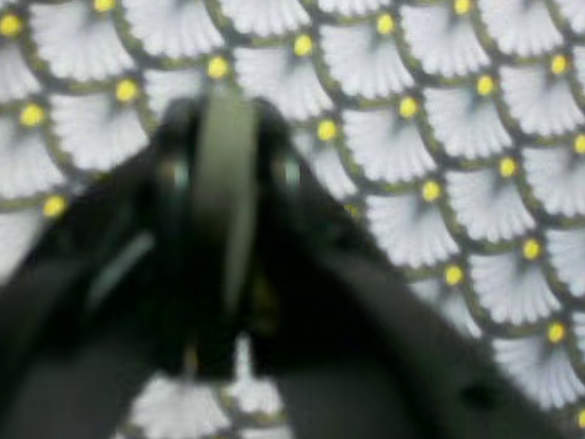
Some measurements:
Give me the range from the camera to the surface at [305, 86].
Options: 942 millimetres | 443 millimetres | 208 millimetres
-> 208 millimetres
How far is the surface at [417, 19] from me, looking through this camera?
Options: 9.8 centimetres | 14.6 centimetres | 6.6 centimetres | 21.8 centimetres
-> 21.8 centimetres
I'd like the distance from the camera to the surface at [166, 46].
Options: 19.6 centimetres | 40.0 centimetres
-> 19.6 centimetres
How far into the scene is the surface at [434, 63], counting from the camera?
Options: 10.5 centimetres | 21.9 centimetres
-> 21.9 centimetres
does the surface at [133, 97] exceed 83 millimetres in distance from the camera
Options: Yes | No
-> Yes
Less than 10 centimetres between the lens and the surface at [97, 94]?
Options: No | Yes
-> No
